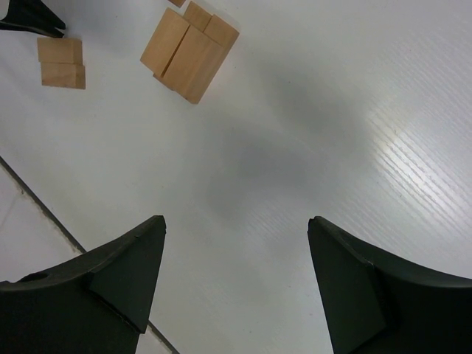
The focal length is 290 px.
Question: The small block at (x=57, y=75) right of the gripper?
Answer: no

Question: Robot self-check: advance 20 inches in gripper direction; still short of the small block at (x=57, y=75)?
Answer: no

